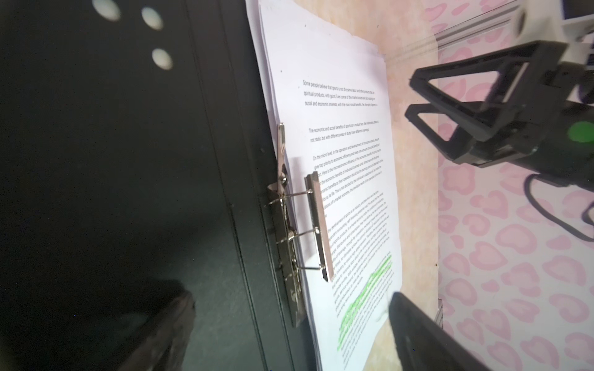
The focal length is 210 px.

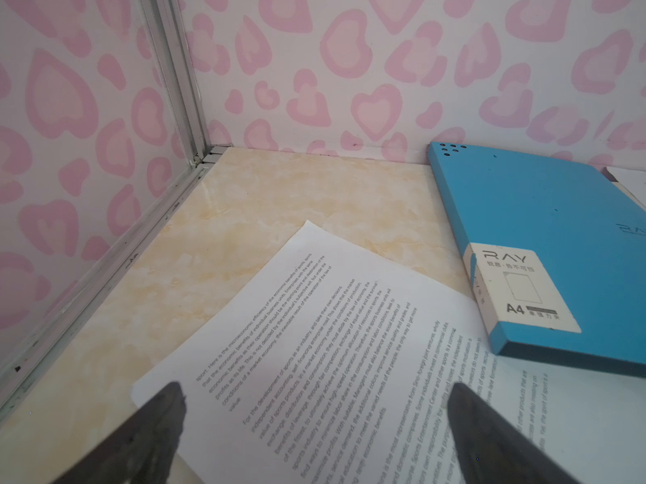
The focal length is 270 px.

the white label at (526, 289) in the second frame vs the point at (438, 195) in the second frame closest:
the white label at (526, 289) in the second frame
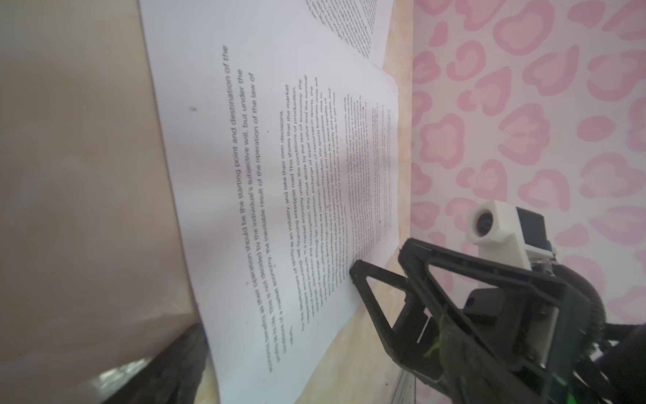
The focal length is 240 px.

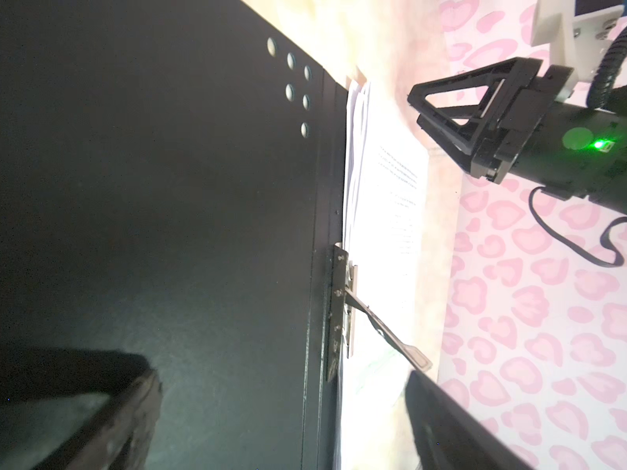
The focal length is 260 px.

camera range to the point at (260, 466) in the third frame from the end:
15.9 cm
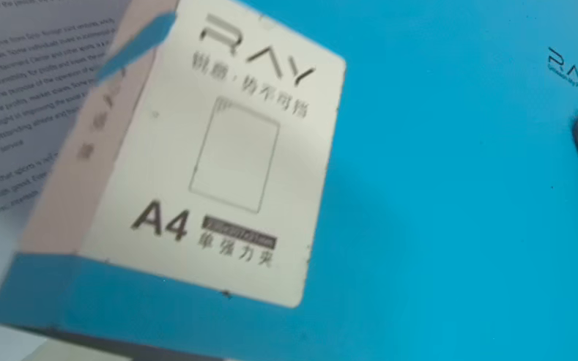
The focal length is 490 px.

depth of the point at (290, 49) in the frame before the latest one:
13.9 cm
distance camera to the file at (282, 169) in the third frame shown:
13.6 cm
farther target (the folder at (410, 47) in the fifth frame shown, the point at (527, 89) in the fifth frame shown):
the point at (527, 89) in the fifth frame shown
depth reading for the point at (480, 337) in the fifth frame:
18.2 cm
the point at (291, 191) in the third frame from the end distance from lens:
14.2 cm
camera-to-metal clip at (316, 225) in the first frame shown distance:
13.3 cm
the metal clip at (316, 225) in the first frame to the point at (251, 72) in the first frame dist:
9.5 cm
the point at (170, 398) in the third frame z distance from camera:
7.7 cm
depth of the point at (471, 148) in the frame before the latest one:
23.1 cm
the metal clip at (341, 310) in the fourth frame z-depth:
19.7 cm
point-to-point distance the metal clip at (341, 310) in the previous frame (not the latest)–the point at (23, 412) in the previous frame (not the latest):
16.7 cm
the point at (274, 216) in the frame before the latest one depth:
13.7 cm
